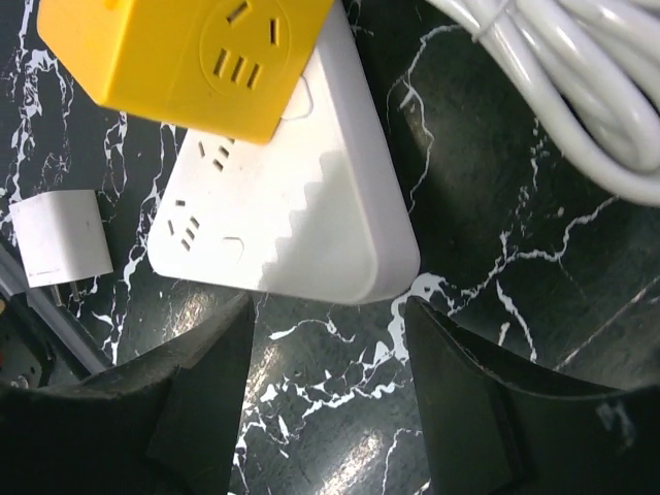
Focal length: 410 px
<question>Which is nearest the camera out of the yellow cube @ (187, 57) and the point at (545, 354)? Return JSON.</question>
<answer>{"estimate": "yellow cube @ (187, 57)"}</answer>
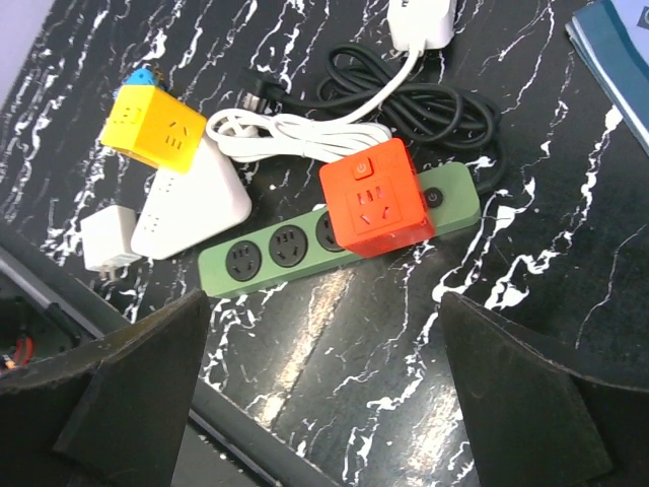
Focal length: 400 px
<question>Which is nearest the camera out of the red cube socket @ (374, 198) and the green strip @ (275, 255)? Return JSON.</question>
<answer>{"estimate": "red cube socket"}</answer>
